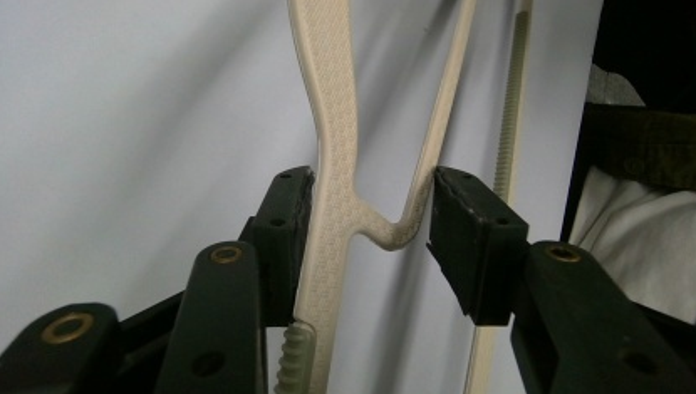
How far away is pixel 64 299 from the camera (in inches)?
4.57

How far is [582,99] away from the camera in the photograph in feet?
0.82

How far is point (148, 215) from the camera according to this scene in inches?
5.21

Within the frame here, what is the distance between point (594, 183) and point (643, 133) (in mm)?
51

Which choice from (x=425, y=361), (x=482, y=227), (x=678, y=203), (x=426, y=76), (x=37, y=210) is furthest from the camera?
(x=678, y=203)

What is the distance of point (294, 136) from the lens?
163mm

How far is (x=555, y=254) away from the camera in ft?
0.24

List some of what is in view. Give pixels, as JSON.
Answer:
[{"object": "hanger", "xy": [332, 165]}]

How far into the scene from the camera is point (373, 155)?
0.17 m

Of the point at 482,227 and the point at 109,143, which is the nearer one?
the point at 482,227

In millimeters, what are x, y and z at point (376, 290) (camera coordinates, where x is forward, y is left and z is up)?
(154, -12, -40)

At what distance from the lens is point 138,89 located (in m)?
0.14

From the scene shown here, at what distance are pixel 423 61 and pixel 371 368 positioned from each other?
16.0 cm

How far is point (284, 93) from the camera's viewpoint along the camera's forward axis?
0.17 m

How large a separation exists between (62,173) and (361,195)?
0.372 ft

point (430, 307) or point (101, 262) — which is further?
point (430, 307)

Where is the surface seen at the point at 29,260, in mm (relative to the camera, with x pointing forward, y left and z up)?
(116, 103, -21)
